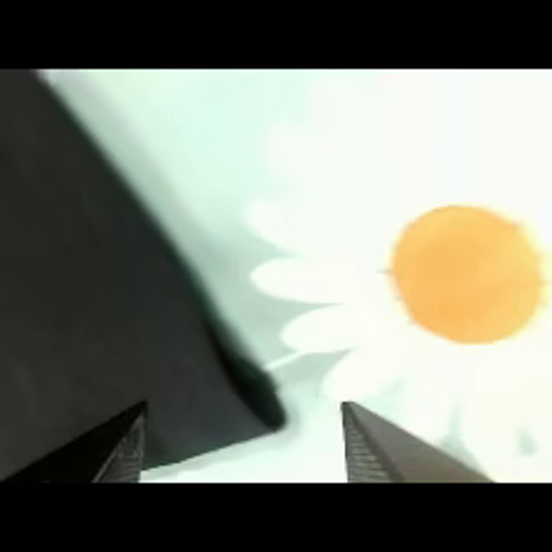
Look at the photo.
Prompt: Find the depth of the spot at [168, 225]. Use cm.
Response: ~20.2 cm

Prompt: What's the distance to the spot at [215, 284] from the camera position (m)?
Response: ~0.204 m

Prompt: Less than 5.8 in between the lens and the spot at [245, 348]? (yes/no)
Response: No

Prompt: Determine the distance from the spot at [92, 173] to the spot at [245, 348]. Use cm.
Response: ~8.6 cm

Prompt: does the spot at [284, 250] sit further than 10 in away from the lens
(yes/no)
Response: No

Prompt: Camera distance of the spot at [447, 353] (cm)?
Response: ~17.4 cm

